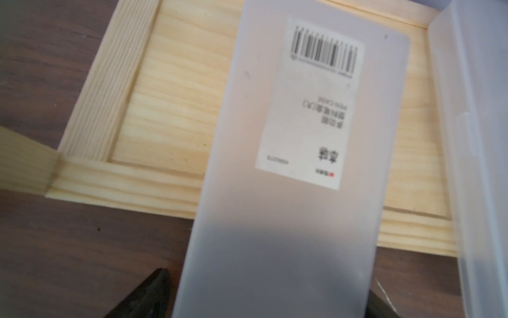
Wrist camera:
the barcode from gripper fingertips:
10 cm
